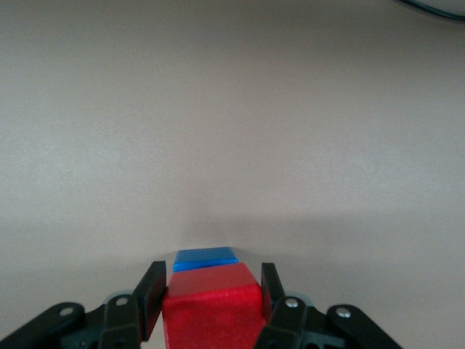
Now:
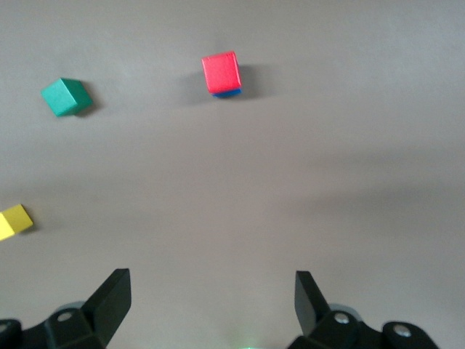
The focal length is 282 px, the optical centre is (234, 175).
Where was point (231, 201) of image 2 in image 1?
out of view
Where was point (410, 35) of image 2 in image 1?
out of view
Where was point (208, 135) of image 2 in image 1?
out of view
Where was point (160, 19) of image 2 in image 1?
[90, 151]
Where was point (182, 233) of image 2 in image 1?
out of view
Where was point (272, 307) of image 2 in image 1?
out of view
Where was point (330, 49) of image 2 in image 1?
[389, 234]
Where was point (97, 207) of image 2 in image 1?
out of view
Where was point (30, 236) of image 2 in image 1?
out of view
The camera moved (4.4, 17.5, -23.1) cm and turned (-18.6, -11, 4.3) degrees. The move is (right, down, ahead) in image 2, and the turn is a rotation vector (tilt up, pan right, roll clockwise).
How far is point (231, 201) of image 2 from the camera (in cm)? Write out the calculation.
Same point in image 1: out of view, so can't triangulate
Depth ≈ 56.1 cm
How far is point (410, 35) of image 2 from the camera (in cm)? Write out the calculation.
Same point in image 1: out of view, so can't triangulate
Depth ≈ 46.5 cm
